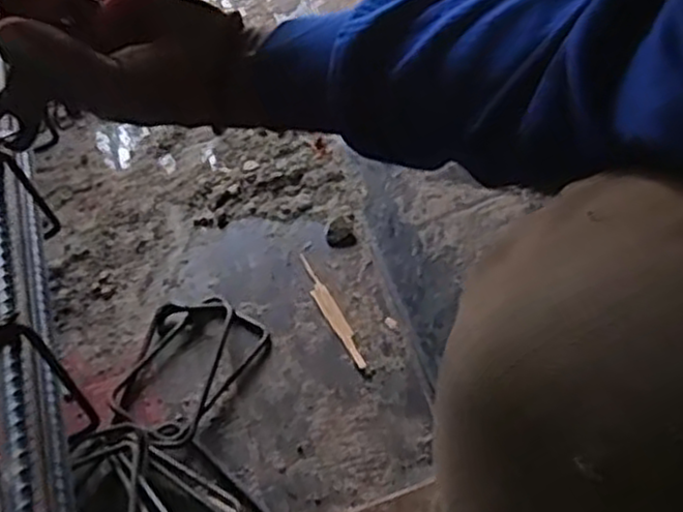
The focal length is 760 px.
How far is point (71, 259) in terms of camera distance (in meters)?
0.705

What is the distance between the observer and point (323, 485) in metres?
0.543

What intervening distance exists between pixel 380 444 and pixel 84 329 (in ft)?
0.876

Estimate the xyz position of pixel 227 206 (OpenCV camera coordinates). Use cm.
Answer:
(-10.5, -4.7, 72.0)

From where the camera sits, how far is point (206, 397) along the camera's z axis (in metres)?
0.591

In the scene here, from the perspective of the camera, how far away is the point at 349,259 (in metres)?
0.666

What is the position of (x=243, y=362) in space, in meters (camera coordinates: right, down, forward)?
(-0.075, 0.083, 0.610)

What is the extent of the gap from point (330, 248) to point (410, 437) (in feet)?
0.630

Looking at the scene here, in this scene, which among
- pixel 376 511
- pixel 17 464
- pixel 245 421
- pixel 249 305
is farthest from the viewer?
pixel 249 305

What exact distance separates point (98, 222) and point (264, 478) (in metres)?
0.309

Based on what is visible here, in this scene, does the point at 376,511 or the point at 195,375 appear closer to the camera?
the point at 376,511

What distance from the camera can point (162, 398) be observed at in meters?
0.596

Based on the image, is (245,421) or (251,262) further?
(251,262)

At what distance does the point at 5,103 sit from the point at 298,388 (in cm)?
28.5

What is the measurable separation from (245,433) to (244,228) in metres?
0.202

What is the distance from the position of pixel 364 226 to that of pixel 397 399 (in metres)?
0.178

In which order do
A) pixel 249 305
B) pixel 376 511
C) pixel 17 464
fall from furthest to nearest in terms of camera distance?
pixel 249 305 > pixel 376 511 > pixel 17 464

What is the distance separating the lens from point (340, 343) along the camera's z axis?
61.1 centimetres

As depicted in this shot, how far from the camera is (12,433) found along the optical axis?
326 mm

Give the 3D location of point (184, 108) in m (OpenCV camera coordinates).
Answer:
(-0.086, -0.083, 0.431)

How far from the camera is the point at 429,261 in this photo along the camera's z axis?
65.7 cm

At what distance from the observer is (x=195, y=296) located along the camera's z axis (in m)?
0.655

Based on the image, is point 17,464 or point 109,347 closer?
point 17,464
